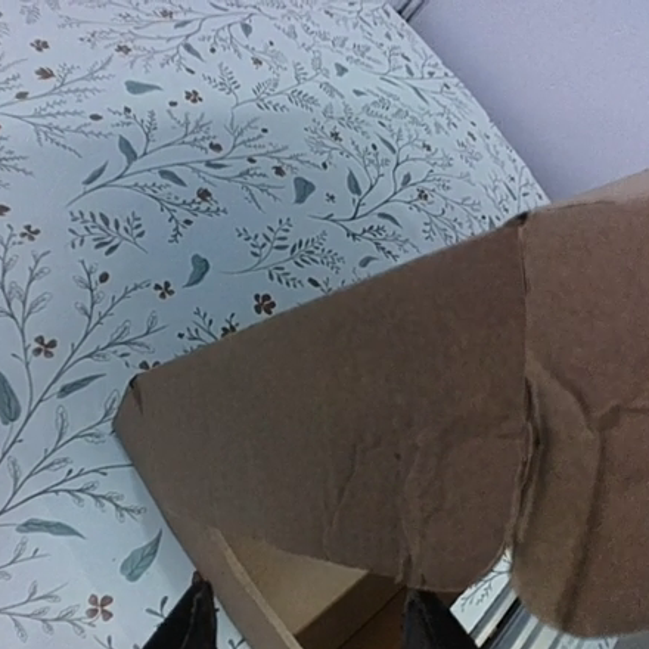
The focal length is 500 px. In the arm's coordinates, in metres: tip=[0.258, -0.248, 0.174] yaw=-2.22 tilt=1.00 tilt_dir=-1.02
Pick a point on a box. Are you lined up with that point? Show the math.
Box: at (555, 390)
Going straight down, the gripper lands at: (141, 583)
Gap right in the image ≈ -0.001 m
Gap up in the image ≈ 0.026 m
Image right, in the arm's axes = (cos(yaw), sin(yaw)) = (cos(-2.22), sin(-2.22)) = (-0.605, -0.797)
Image up, in the arm's axes = (-sin(yaw), cos(yaw)) = (0.797, -0.605)
Move = gap right × image right + gap up × image up = -0.001 × (-0.605, -0.797) + 0.026 × (0.797, -0.605) = (0.021, -0.015) m
Target = tip + move = (0.258, -0.248) + (0.021, -0.015) = (0.279, -0.263) m
Distance to move = √(0.021² + (-0.015)²) = 0.026 m
Lined up (within 0.02 m)? 0.026 ≥ 0.02, so no
